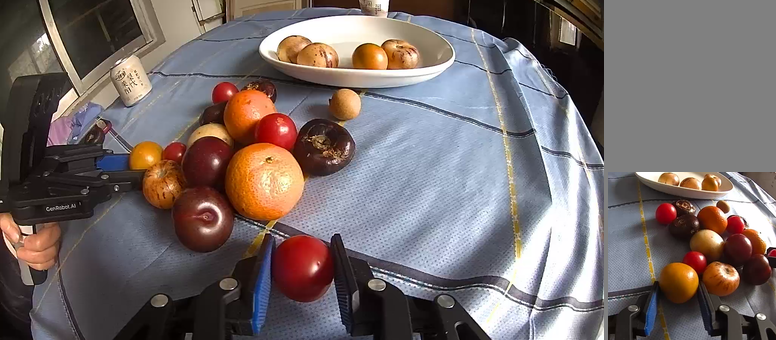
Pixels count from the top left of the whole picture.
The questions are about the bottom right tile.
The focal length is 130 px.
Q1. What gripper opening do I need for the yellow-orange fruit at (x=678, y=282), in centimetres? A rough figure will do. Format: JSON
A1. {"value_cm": 3}

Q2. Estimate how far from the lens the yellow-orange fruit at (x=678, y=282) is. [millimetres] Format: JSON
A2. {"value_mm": 100}

